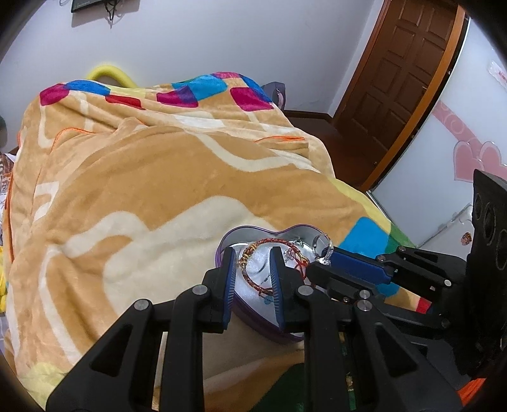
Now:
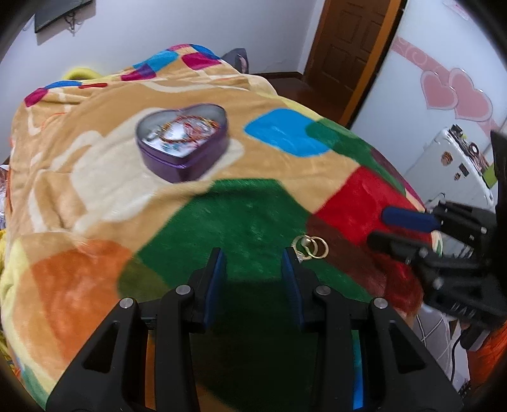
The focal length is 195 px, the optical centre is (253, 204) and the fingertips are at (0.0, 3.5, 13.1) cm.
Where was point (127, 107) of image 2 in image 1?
[184, 186]
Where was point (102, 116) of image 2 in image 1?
[145, 189]
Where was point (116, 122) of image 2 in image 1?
[169, 210]
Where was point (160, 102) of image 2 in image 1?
[231, 188]
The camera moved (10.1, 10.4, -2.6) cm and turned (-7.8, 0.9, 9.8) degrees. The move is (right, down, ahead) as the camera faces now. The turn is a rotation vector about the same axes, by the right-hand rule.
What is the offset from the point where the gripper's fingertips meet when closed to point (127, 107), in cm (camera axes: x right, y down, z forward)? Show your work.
Match in image 1: (184, 186)
Lens distortion: too large to triangulate
Depth: about 20.6 cm
Right of the camera: about -17.7 cm
Down from the camera: about -13.6 cm
Offset = (right, down, depth) - fingertips = (-17.7, -13.6, 20.6) - (0.0, 3.5, 13.1) = (-17.7, -17.1, 7.5) cm
Would closing now pinch that exact spot? no
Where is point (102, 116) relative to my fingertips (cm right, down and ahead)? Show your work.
Match in image 1: (145, 189)
Lens distortion: too large to triangulate
Depth: about 18.9 cm
Right of the camera: about -21.0 cm
Down from the camera: about -12.3 cm
Offset = (right, down, depth) - fingertips = (-21.0, -12.3, 18.9) - (0.0, 3.5, 13.1) = (-21.0, -15.8, 5.8) cm
Would closing now pinch that exact spot? no
